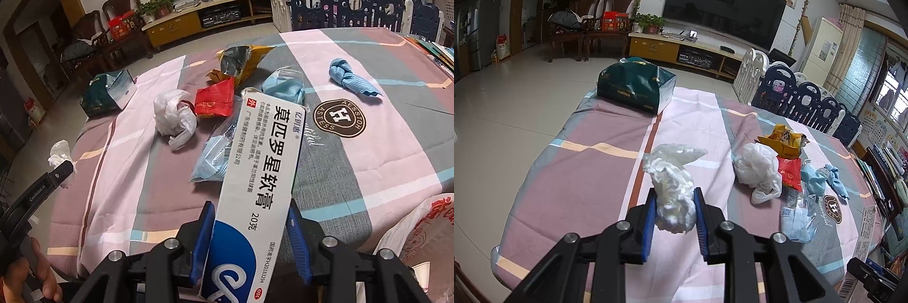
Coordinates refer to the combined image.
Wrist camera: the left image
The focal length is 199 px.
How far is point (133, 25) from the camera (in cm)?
164.0
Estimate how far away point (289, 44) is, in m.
0.439
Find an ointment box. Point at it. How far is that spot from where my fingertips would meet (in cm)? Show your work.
Where the fingertips would meet: pixel (254, 210), depth ≈ 12.9 cm
Ointment box: pixel (254, 190), depth ≈ 10.9 cm
Forward = object depth − fingertip depth = 10.9 − 12.9 = -2.0 cm
Right of the fingertips ≈ 0.0 cm
Down from the fingertips ≈ -1.7 cm
Total distance = √(forward² + right² + down²) = √((-2.0)² + 0.0² + (-1.7)²) = 2.6 cm
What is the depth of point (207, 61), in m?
0.427
